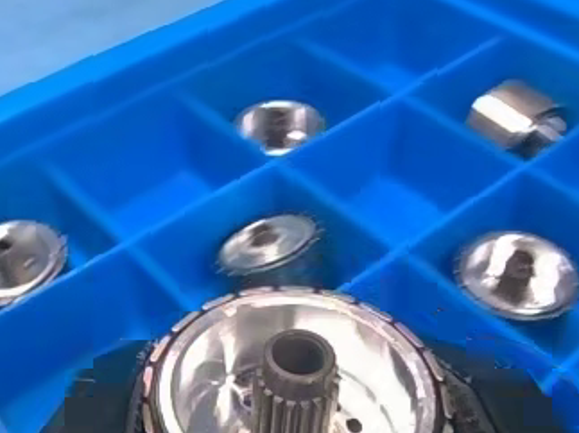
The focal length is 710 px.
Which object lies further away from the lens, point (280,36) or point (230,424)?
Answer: Point (280,36) is more distant.
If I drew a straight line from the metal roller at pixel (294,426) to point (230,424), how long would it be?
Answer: roughly 1.0 cm
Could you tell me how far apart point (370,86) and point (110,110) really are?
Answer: I get 8.9 cm.
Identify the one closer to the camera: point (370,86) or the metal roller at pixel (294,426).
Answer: The metal roller at pixel (294,426) is closer to the camera.
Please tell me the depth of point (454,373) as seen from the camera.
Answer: I'd estimate 8.4 cm.
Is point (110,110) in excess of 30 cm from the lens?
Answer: No
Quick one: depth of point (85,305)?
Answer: The depth is 18.7 cm.
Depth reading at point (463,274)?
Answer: The camera is 20.7 cm from point (463,274).
